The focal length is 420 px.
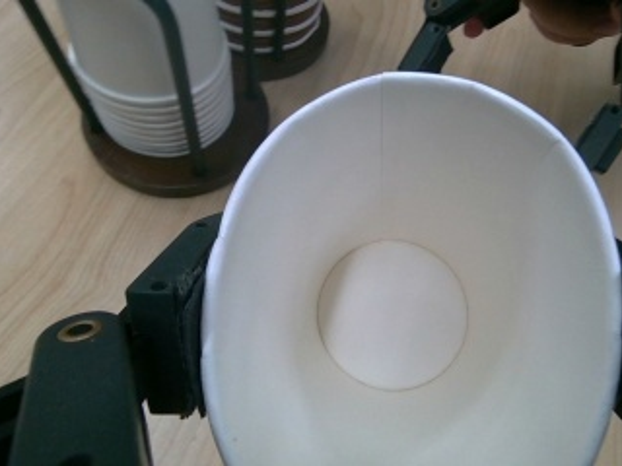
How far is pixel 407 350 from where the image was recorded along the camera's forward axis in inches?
4.91

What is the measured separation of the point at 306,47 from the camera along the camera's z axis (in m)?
0.291

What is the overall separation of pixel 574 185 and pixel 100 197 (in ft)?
0.778

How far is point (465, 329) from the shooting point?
0.388 feet

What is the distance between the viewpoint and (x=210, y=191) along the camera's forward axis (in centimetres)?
24.9

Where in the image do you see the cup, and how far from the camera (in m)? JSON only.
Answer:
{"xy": [399, 292], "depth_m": 0.132}

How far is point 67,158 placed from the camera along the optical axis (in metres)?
0.252

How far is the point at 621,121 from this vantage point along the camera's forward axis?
0.478 ft

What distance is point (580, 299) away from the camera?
0.073 meters

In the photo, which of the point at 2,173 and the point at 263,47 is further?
the point at 263,47

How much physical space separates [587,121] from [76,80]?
0.341 meters

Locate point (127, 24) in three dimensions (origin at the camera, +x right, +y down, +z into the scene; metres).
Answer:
(-0.073, -0.084, 0.175)

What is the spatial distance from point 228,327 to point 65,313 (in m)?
0.174

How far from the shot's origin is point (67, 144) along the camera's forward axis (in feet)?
0.839

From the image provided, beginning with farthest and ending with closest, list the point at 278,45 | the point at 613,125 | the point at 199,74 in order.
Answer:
the point at 278,45 > the point at 199,74 > the point at 613,125

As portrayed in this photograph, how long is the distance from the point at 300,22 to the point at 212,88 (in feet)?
0.304

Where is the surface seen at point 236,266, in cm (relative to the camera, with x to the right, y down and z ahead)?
(-1.3, 0.6, 7.8)
